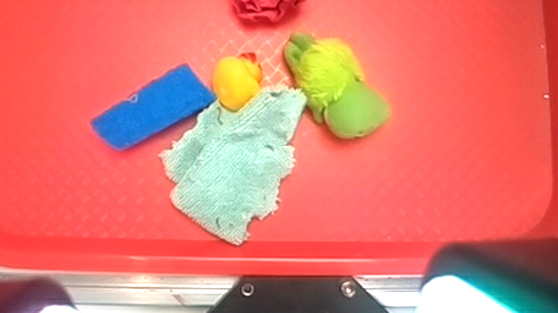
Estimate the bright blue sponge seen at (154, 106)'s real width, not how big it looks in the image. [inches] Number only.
1.1
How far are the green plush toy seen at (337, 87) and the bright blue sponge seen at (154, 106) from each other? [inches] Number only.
4.2
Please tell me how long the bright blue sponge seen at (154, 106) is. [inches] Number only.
2.7
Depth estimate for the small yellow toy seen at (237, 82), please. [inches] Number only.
10.2
